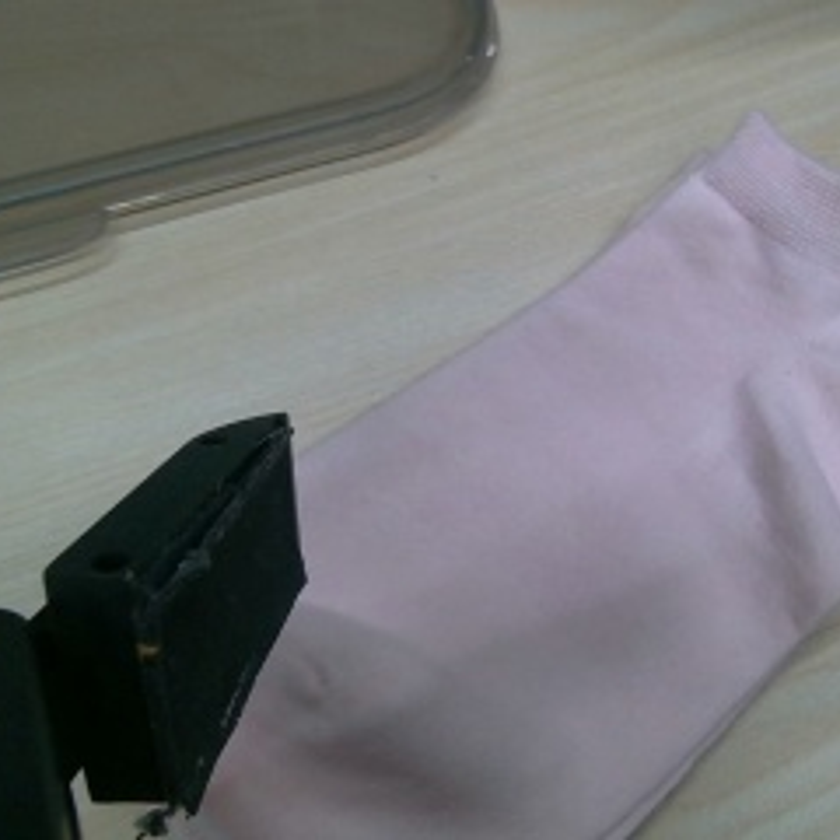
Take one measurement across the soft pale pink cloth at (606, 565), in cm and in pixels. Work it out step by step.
Real size: about 8.3 cm
Edges: (453, 360), (724, 722)
Apparent size = sqrt((724 - 453)^2 + (722 - 360)^2) = 452 px
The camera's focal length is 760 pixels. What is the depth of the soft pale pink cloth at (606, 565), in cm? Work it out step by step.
Depth = focal length * real size / apparent size = 760 * 8.3 / 452 = 14.0 cm
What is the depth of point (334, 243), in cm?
16.2
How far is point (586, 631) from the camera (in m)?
0.137
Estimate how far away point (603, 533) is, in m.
0.144
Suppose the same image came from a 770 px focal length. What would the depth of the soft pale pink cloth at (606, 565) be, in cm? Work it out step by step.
Depth = focal length * real size / apparent size = 770 * 8.3 / 452 = 14.1 cm
